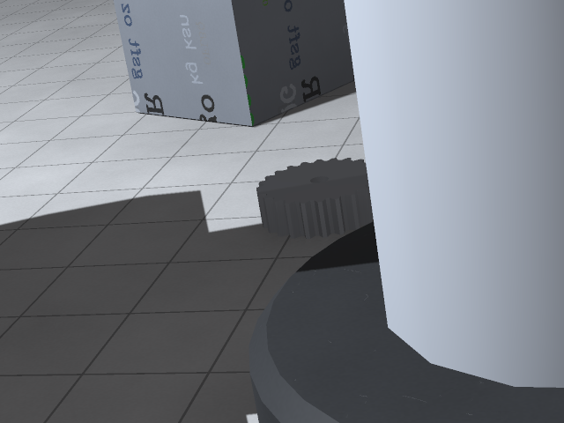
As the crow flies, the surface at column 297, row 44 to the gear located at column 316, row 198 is 15 cm.
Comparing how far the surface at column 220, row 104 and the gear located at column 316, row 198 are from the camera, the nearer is the gear located at column 316, row 198.
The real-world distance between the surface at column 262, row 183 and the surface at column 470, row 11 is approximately 21 cm.
